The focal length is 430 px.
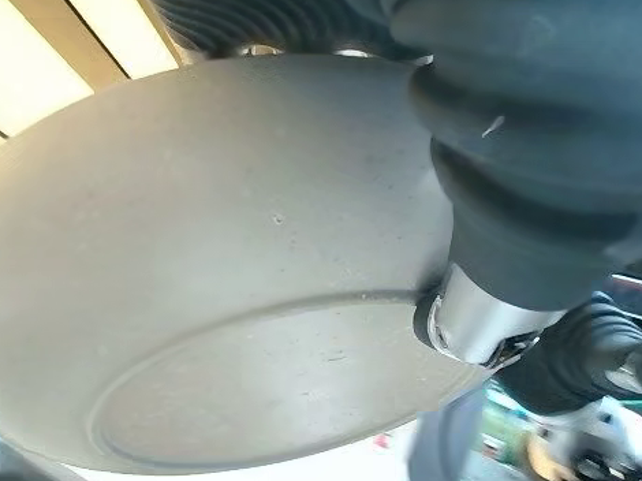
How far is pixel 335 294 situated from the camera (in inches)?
3.78

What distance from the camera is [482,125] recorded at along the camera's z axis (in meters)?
0.054

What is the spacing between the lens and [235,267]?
8.8 cm

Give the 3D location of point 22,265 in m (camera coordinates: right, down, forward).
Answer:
(-0.058, 0.005, 0.086)

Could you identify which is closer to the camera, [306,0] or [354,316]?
[306,0]

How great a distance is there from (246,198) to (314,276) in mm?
23

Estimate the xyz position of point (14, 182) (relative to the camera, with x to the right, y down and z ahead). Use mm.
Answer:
(-56, -11, 82)

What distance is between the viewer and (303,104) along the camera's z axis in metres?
0.078

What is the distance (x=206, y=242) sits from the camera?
8.5 centimetres

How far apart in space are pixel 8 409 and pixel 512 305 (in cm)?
11.9

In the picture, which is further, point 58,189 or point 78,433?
point 78,433

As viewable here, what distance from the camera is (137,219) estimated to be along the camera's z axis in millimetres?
83

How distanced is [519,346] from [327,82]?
0.074m

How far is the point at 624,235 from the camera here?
0.199 ft

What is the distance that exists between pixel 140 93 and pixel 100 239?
0.093 ft

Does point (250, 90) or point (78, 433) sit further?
point (78, 433)

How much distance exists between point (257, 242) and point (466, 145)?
0.045 meters

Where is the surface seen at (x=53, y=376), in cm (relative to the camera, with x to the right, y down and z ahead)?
(-6.1, 3.1, 9.9)

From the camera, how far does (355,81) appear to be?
7.7cm

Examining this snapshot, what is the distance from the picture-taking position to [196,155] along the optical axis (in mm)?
80

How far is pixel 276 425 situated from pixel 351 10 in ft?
0.420
